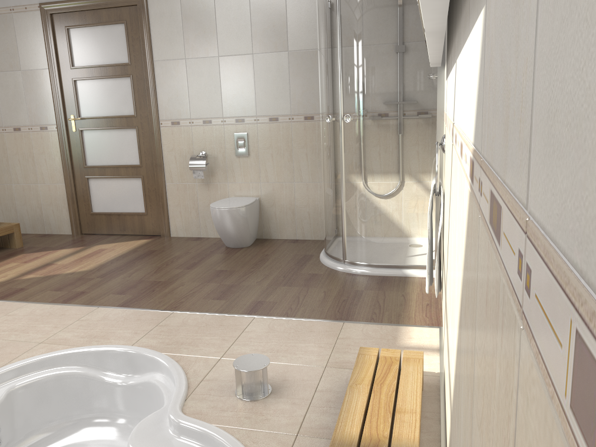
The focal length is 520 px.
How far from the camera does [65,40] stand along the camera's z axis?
15.5ft

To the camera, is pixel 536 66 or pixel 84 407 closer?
pixel 536 66

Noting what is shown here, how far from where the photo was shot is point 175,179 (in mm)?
4730

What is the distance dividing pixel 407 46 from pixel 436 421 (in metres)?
2.22

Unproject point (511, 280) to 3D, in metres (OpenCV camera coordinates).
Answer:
(0.14, 0.04, 0.33)

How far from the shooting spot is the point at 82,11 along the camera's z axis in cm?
461

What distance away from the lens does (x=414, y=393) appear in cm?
182

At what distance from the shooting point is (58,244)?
4.76m

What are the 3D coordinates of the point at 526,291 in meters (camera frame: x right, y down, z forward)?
(0.12, 0.04, 0.28)

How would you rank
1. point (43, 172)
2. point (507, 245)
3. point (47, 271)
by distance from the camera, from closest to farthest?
1. point (507, 245)
2. point (47, 271)
3. point (43, 172)

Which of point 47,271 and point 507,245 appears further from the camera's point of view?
point 47,271

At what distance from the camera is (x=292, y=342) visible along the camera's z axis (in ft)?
8.44

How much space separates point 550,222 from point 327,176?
3.46 meters

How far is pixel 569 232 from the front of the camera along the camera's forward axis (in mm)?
192

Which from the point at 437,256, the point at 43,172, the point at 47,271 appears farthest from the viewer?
the point at 43,172

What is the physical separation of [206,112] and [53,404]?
9.01ft

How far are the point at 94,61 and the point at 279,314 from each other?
3170 millimetres

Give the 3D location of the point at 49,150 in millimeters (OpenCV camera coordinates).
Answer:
(-2379, -698, 4997)

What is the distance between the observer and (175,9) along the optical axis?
4379mm

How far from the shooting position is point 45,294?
343 cm

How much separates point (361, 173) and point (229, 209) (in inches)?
47.2

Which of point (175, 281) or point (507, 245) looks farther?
point (175, 281)

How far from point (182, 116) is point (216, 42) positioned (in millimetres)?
704
